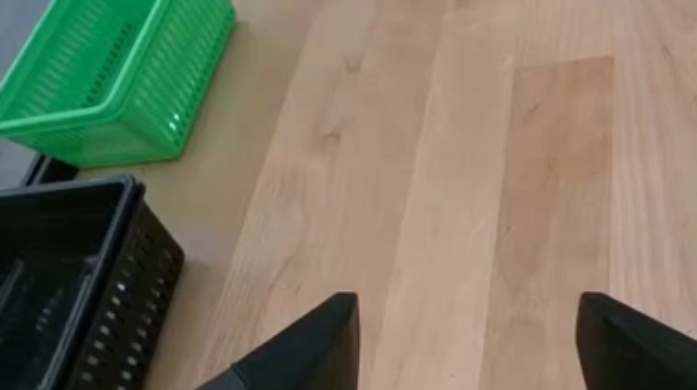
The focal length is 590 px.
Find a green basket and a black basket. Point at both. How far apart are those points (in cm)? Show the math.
Green basket: at (117, 108), depth ≈ 30.9 cm
Black basket: at (8, 334), depth ≈ 32.8 cm
Gap across the image ≈ 14.2 cm
Depth gap = 32.8 − 30.9 = 1.9 cm
Total distance = √(gap across the image² + depth gap²) = √(14.2² + 1.9²) = 14.3 cm
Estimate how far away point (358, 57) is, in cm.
34.9
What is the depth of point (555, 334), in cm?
22.4
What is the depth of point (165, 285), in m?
0.30
